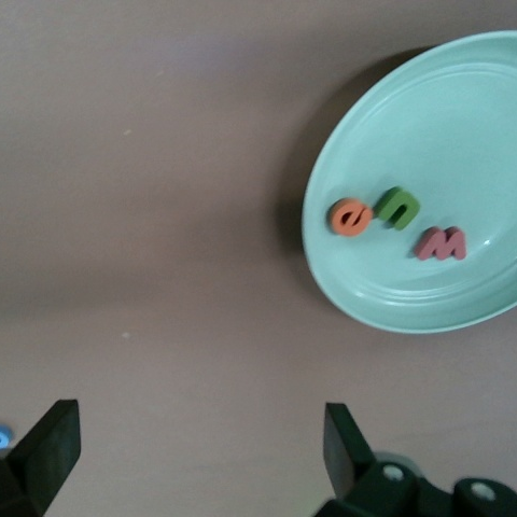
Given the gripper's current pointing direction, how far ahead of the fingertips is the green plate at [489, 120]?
Close to 104 millimeters.
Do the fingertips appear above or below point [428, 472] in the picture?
The fingertips appear above point [428, 472] in the picture.
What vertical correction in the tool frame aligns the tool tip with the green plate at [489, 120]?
You'd move 134 millimeters up.
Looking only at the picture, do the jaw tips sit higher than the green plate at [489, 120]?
No.
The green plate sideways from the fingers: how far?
It comes to 169 millimeters right.
